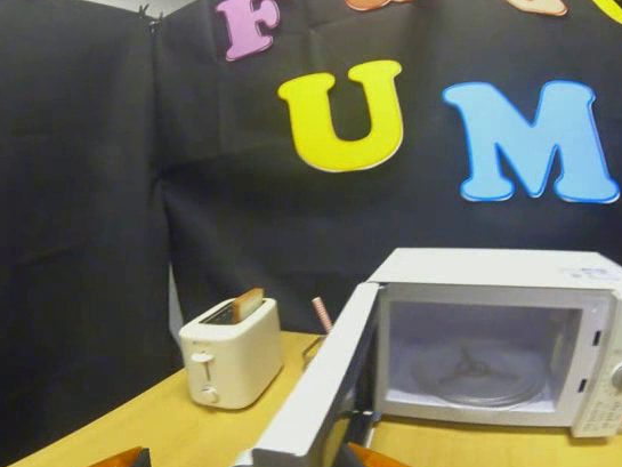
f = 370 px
**how far the surface at (122, 271) from the surface at (89, 220)
A rough figure will do.**
About 19 cm

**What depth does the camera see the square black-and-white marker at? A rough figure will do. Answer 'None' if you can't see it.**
None

**Please tell me the depth of the white toaster as seen from the camera. A rough figure will do. Answer 'None' if you can't see it.**
About 54 cm

